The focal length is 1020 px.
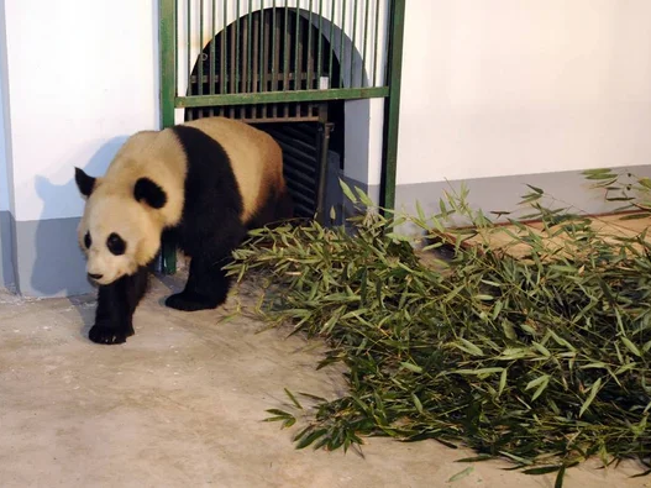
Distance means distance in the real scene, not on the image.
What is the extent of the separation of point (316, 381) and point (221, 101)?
5.60 ft

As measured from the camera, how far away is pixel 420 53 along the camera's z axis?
5.74 meters

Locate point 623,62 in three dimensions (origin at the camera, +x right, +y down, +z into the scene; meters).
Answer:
(1.83, -1.12, 6.32)

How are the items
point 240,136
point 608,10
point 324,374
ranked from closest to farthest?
point 324,374 < point 240,136 < point 608,10

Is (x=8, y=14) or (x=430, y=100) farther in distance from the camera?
(x=430, y=100)

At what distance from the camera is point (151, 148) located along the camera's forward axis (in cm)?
469

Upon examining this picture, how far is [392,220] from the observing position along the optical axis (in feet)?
18.2

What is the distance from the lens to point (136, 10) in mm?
4961

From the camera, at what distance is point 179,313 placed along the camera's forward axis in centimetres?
500

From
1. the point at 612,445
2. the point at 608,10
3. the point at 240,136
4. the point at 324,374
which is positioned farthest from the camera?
the point at 608,10

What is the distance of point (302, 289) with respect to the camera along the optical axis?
4843mm

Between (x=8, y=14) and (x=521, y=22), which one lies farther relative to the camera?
(x=521, y=22)

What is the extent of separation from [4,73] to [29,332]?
1.24 meters

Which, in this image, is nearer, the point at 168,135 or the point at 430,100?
the point at 168,135

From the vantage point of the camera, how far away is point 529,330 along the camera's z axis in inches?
150

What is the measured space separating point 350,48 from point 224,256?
1.51 m

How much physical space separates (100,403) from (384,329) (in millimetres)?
1221

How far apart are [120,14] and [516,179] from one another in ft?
8.49

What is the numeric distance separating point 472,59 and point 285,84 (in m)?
1.18

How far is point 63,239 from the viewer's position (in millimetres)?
5087

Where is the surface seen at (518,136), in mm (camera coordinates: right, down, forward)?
(1150, -641, 6123)

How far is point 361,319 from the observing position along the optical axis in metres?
4.27

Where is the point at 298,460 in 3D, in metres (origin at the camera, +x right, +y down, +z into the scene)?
(-0.09, 0.75, 3.55)
